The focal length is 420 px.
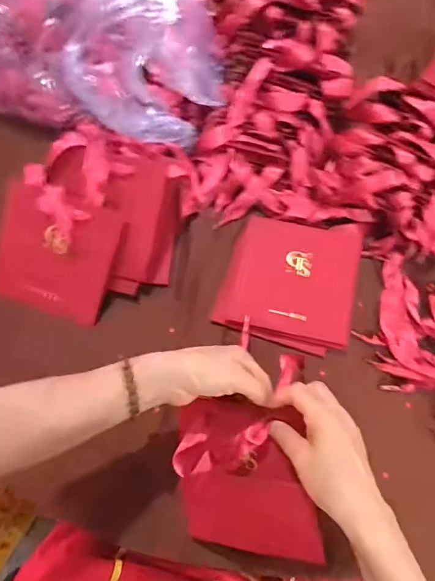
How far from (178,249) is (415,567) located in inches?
15.87

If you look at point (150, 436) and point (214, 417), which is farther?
point (150, 436)

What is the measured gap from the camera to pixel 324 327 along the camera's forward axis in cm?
47.7

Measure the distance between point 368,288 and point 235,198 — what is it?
208mm

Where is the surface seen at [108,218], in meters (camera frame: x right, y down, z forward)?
(-0.126, -0.082, 0.487)

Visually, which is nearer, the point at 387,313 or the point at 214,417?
the point at 214,417

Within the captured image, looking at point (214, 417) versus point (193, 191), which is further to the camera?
point (193, 191)

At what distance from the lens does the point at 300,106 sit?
0.534m

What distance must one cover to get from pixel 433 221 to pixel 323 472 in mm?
332

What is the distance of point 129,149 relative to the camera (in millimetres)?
500

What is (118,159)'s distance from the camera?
482 mm

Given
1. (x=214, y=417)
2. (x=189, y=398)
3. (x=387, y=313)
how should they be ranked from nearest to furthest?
1. (x=189, y=398)
2. (x=214, y=417)
3. (x=387, y=313)

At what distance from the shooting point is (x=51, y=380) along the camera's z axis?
0.332 metres

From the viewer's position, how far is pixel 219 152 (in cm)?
56.2

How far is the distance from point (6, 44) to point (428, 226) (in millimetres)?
585

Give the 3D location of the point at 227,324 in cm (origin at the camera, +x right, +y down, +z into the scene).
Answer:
(1.1, 4.2, 49.6)

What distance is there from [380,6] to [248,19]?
26.6 cm

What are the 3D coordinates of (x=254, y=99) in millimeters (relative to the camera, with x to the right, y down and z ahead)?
(46, -238, 534)

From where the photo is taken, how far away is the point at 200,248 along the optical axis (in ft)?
1.777

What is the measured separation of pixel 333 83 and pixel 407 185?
6.00 inches

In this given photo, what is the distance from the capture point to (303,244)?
517mm

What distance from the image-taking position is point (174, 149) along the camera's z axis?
1.759ft

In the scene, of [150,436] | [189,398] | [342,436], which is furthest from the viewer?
[150,436]
